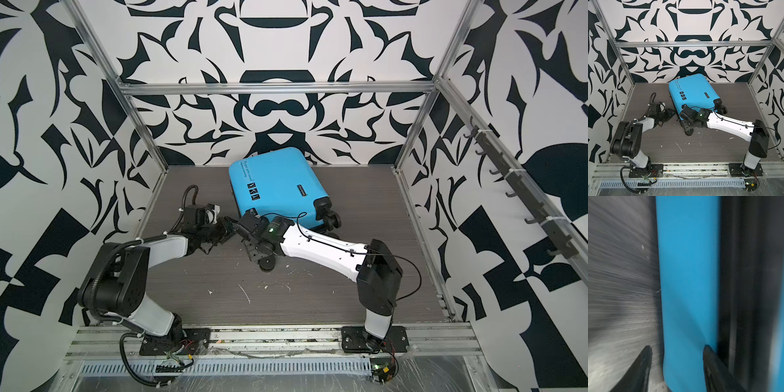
Pixel (660, 382) sits 16.8 centimetres from the camera.
Looking through the camera, pixel (648, 240) is about 12.9 centimetres away.
Pixel (670, 262) has a depth from the camera of 10.1 centimetres.
From where the picture was taken, pixel (641, 209) is about 11.8 centimetres away.
